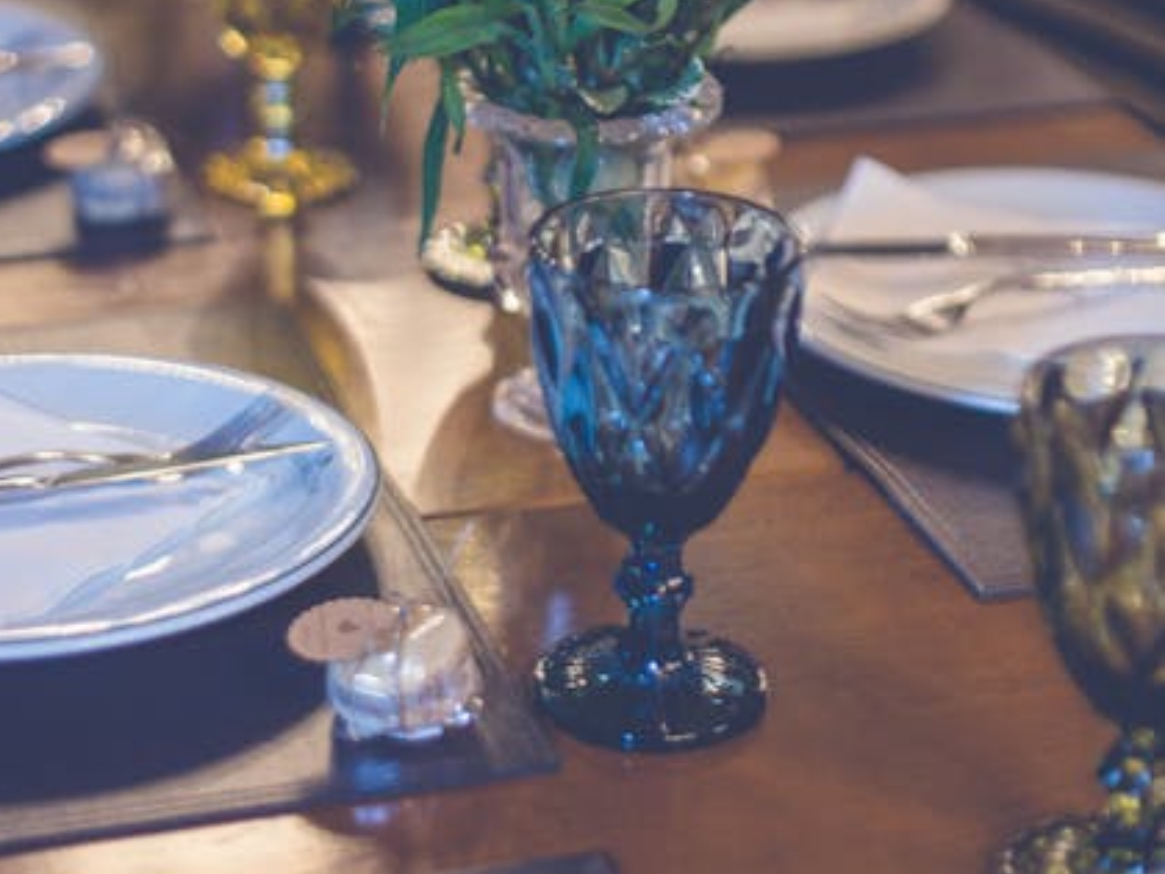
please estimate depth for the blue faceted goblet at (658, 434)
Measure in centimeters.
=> 123.0
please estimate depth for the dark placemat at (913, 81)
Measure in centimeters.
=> 179.5
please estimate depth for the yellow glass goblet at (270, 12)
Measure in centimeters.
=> 164.7
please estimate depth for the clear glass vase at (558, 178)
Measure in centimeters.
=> 142.3
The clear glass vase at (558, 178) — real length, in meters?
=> 0.141
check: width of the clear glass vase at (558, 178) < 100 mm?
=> Yes
